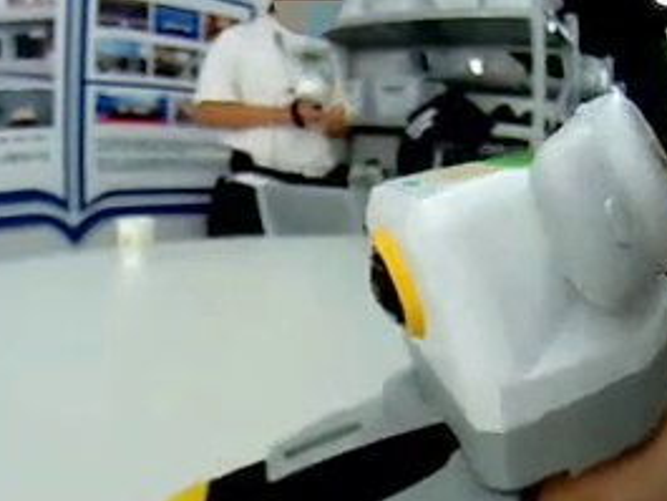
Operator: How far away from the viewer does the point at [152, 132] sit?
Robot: 239 centimeters.
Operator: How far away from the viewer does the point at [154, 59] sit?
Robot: 234 centimeters.
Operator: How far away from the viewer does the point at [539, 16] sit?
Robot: 208 centimeters.
